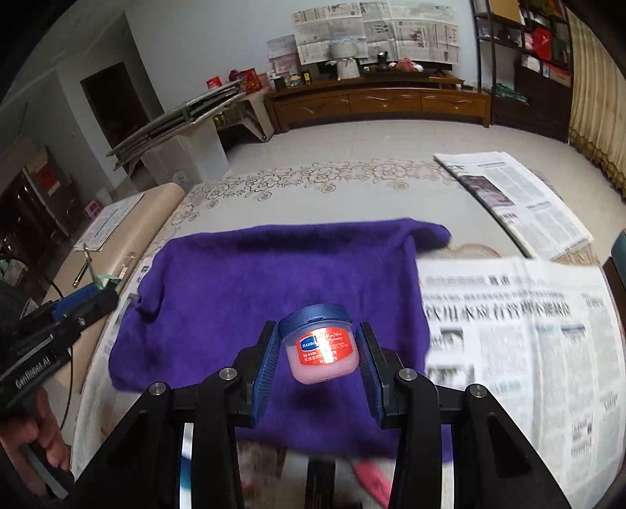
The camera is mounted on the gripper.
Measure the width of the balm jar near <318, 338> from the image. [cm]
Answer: 3.2
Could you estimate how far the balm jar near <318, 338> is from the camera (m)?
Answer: 0.106
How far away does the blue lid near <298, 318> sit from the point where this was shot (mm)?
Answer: 111
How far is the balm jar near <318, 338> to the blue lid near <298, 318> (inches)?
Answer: 0.5
